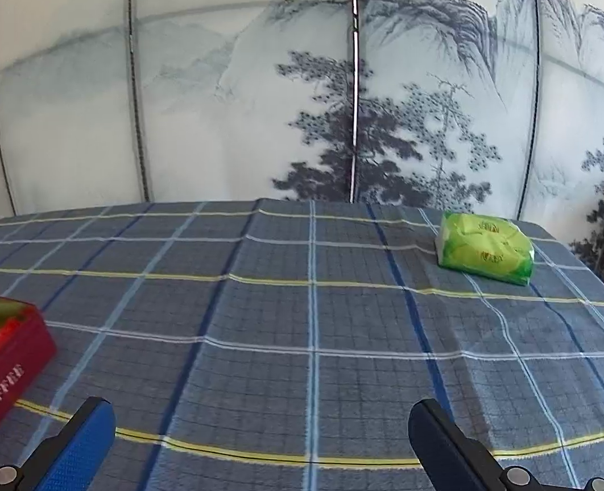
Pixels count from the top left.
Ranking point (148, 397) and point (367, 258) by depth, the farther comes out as point (367, 258).
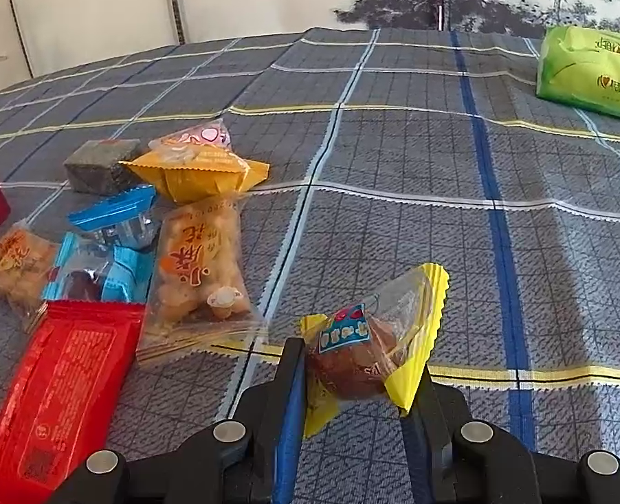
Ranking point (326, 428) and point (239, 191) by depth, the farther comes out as point (239, 191).
